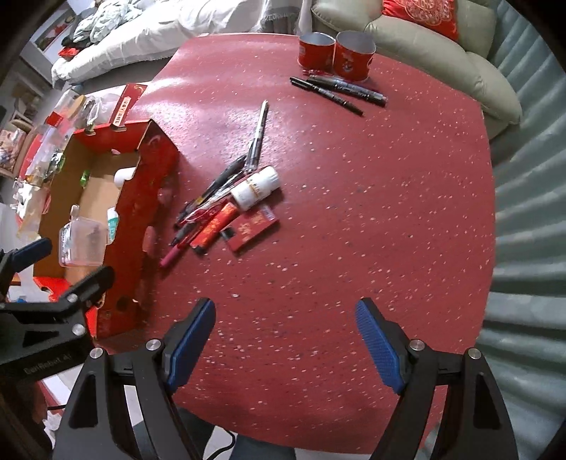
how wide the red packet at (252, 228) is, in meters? 0.036
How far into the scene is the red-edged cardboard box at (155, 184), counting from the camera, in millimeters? 262
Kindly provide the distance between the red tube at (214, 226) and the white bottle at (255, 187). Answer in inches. 2.8
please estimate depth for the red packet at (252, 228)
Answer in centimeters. 26.2
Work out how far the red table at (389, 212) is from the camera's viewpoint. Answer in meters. 0.268
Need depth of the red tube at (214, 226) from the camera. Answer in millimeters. 264
